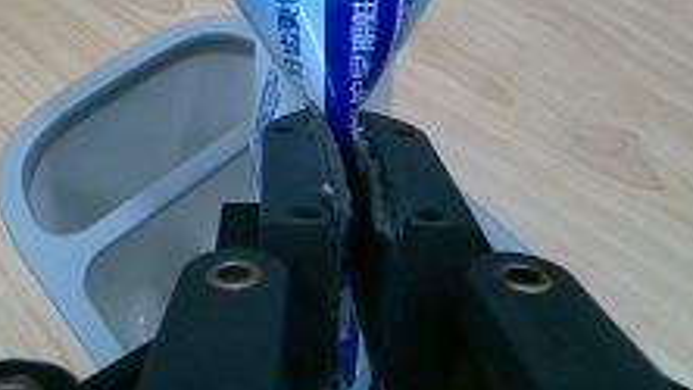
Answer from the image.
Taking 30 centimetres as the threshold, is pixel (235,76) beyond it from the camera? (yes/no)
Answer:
No.
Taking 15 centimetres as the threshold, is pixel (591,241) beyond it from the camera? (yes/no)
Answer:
Yes.
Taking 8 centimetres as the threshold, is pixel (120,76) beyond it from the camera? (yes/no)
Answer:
Yes.
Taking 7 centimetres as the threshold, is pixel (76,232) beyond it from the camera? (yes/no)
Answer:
Yes.
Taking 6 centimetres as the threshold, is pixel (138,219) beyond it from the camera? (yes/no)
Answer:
Yes.
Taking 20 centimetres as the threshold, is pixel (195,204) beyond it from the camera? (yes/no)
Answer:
No.
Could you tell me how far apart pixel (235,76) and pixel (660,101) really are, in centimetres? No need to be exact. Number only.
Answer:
21
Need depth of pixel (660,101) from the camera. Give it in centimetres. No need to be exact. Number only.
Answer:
30
